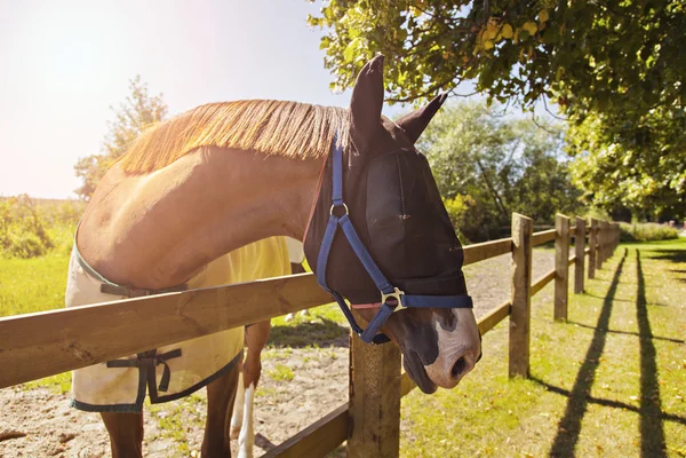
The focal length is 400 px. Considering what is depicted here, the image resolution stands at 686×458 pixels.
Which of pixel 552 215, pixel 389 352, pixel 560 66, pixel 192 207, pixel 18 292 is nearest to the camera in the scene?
pixel 192 207

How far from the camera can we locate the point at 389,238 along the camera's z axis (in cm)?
131

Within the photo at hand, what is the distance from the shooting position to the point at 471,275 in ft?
37.0

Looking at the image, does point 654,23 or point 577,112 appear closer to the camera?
point 654,23

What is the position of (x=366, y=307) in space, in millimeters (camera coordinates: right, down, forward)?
(83, 277, 1407)

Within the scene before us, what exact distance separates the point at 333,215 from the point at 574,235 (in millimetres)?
8665

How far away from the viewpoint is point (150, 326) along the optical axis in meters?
1.12

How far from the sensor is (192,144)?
1.68m

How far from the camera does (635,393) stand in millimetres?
4125

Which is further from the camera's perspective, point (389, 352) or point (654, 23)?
point (654, 23)

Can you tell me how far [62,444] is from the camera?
3109mm

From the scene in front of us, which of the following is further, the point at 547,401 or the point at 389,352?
the point at 547,401

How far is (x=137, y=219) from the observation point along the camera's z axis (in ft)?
5.51

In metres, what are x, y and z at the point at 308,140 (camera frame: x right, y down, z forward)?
(-0.13, -0.34, 1.52)

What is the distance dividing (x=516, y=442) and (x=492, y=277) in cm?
841

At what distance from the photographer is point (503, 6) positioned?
9.87 feet

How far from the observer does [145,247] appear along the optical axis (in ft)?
5.46

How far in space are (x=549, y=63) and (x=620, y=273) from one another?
12.4 metres

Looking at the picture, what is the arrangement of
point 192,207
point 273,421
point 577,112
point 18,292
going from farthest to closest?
point 18,292 → point 577,112 → point 273,421 → point 192,207

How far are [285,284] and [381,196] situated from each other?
0.57 metres

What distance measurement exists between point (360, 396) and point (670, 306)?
8858mm

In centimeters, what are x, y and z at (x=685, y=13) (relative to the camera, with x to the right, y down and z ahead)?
(254, -160, 296)

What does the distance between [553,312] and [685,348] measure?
186 cm
